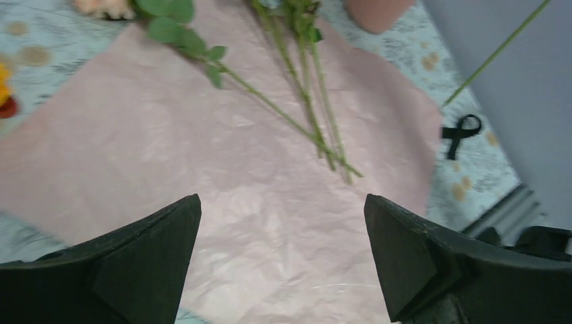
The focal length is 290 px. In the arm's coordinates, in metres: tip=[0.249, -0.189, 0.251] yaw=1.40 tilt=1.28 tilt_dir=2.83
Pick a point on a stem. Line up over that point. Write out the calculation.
Stem: at (219, 64)
Where the gripper would land: (200, 244)
Error right in the image: about -0.007 m (measured parallel to the ground, though from here the point appears right of the landing spot)
Error up in the image: about 0.240 m
Image right, in the arm's axes = (cos(yaw), sin(yaw)) = (cos(1.40), sin(1.40)) = (0.170, 0.985)
Image up, in the arm's axes = (-sin(yaw), cos(yaw)) = (-0.985, 0.170)
Move = error right * image right + error up * image up = -0.007 * (0.170, 0.985) + 0.240 * (-0.985, 0.170) = (-0.238, 0.034) m
Target = tip + move = (0.249, -0.189) + (-0.238, 0.034) = (0.011, -0.155) m
Distance to move = sqrt((-0.238)^2 + 0.034^2) = 0.240 m
Lined up to begin with (within 0.02 m)? 0.240 >= 0.02, so no
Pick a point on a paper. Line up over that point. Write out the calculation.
Paper: at (141, 138)
Where the gripper would land: (200, 244)
Error right in the image: about -0.085 m
Error up in the image: about 0.123 m
Image right, in the arm's axes = (cos(yaw), sin(yaw)) = (cos(1.40), sin(1.40)) = (0.170, 0.985)
Image up, in the arm's axes = (-sin(yaw), cos(yaw)) = (-0.985, 0.170)
Move = error right * image right + error up * image up = -0.085 * (0.170, 0.985) + 0.123 * (-0.985, 0.170) = (-0.136, -0.063) m
Target = tip + move = (0.249, -0.189) + (-0.136, -0.063) = (0.113, -0.252) m
Distance to move = sqrt((-0.136)^2 + (-0.063)^2) = 0.150 m
Lined up to begin with (within 0.02 m)? 0.150 >= 0.02, so no
